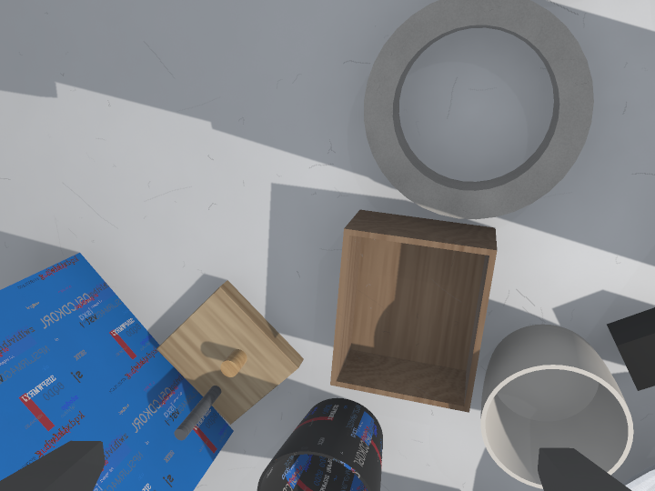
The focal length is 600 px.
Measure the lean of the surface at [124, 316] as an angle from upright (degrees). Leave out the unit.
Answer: 0
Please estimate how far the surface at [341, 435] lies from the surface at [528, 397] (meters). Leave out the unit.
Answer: 0.107
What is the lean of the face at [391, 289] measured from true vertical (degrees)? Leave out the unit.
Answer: 90
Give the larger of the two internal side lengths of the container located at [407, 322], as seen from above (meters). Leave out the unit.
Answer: 0.082
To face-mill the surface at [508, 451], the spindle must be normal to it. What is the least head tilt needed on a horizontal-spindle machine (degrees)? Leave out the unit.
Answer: 2
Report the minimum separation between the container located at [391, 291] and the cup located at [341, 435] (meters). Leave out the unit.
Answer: 0.027
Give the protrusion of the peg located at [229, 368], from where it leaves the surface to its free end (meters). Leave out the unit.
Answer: 0.015
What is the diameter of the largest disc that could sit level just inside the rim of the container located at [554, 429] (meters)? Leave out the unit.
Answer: 0.063
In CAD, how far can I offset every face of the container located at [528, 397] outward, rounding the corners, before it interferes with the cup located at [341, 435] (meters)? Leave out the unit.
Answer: 0.062
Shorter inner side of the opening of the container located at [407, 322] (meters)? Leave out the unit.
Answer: 0.067
